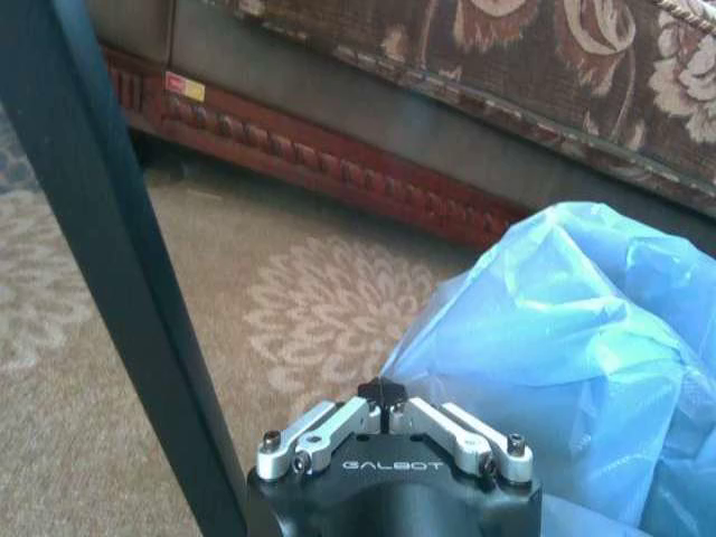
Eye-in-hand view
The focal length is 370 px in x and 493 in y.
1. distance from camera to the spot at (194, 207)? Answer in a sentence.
In camera coordinates, the spot at (194, 207) has a depth of 62.7 centimetres.
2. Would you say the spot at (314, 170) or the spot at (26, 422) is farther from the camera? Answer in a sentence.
Looking at the spot at (314, 170) and the spot at (26, 422), the one further back is the spot at (314, 170).
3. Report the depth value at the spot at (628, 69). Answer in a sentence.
The distance from the camera to the spot at (628, 69) is 53.4 centimetres.
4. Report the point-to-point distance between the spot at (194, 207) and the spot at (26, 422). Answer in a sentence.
The segment joining the spot at (194, 207) and the spot at (26, 422) has a length of 36.7 centimetres.
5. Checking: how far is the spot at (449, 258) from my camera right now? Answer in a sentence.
The spot at (449, 258) is at a depth of 83.2 centimetres.
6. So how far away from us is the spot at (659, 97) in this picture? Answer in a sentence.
From the lens, the spot at (659, 97) is about 55.1 centimetres away.
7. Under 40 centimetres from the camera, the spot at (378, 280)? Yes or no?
No.
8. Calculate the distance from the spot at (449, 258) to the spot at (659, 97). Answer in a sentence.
distance from the spot at (449, 258) to the spot at (659, 97) is roughly 41.8 centimetres
